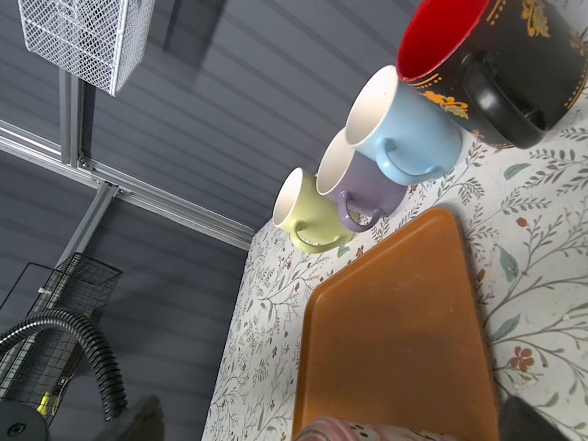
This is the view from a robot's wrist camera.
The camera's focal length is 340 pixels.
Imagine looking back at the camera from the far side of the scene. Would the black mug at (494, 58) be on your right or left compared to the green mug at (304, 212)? left
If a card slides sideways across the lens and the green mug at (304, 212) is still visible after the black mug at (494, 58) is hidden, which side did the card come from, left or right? right
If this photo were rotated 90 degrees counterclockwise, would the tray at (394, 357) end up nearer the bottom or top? top
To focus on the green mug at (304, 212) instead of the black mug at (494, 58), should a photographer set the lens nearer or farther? farther
